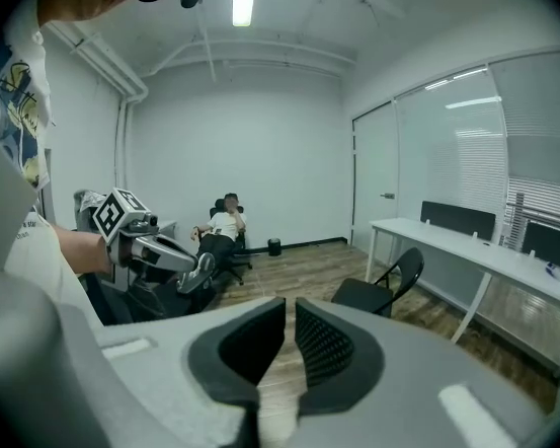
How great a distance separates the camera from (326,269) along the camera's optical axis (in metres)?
2.05

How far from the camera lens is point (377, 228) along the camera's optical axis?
1420mm

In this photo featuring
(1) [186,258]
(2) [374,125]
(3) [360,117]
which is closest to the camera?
(1) [186,258]

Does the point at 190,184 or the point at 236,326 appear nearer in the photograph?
the point at 236,326

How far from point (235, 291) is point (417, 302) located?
2036 mm

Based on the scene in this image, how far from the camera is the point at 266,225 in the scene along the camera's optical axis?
103.05 inches

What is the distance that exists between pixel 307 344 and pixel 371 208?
257.7 cm

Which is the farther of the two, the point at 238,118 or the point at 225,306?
the point at 238,118

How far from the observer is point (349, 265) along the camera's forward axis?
2.09 metres

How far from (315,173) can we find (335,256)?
4.836 feet

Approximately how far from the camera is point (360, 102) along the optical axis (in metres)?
1.96

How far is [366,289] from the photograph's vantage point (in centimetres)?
99.1

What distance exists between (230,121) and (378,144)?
2.33m

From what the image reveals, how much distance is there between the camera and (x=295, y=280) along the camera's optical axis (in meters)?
1.86

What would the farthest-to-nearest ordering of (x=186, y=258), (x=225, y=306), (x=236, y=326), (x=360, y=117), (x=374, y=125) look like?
(x=360, y=117)
(x=374, y=125)
(x=225, y=306)
(x=186, y=258)
(x=236, y=326)

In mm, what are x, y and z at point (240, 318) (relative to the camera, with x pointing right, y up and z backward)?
(-22, -51, -73)

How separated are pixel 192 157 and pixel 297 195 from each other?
1832 mm

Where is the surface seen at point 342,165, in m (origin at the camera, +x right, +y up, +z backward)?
(1.167, 1.100, -2.620)

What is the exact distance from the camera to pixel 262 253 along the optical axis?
266.8 cm

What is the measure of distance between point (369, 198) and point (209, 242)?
237.4cm

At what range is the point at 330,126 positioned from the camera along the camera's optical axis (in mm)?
2440

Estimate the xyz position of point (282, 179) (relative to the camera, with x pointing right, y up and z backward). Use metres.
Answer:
(0.030, 0.737, -2.493)
